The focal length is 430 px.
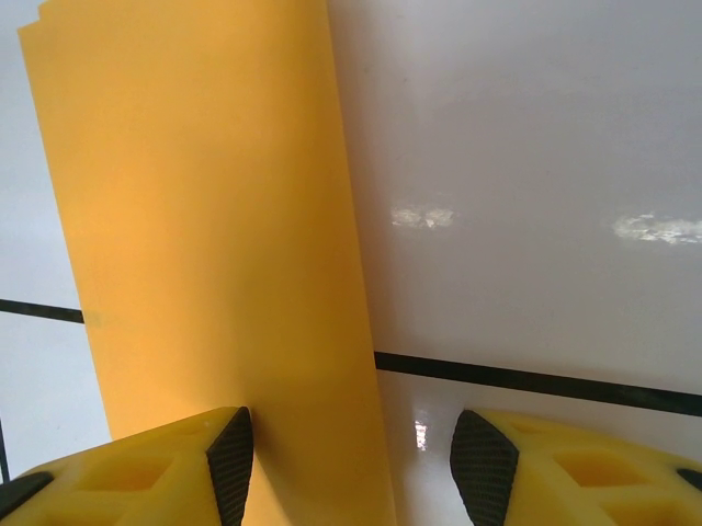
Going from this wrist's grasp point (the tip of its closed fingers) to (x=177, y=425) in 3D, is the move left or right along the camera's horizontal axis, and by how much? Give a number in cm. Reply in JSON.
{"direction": "left", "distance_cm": 3.4}

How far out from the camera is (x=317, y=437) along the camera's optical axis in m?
0.093

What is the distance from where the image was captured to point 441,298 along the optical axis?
0.083 metres

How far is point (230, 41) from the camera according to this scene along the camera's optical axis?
0.266 feet

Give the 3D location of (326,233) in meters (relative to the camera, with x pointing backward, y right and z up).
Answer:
(-0.083, -0.005, 0.006)

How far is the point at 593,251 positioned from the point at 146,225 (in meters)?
0.092

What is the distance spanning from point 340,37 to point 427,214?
3.7 cm

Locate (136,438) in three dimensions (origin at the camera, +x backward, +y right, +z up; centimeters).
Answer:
(-7.5, -3.7, -3.0)

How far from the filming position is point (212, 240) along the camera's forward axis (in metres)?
0.092

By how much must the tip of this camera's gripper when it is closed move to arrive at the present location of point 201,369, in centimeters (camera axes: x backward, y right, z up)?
(-0.8, -3.7, 1.1)

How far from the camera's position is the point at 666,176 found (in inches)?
2.64

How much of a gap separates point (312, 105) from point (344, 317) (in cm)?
4.1

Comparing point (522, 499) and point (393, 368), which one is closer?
point (522, 499)

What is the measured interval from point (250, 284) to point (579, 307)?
63 millimetres

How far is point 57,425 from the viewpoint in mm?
130

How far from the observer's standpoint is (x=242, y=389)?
0.097 meters

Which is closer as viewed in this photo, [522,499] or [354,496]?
[522,499]

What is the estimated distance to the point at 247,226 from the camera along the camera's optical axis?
8.8 centimetres

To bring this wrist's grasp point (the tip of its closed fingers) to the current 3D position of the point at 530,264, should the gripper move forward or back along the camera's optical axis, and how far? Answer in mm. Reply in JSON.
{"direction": "back", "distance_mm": 17}

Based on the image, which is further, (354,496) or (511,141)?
(354,496)

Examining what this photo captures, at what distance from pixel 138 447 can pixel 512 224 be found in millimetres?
74

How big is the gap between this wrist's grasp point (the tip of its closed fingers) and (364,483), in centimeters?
1.2

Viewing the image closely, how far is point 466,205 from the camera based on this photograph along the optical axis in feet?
0.256

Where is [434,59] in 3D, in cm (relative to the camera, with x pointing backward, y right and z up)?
(-7.5, 1.5, 3.6)
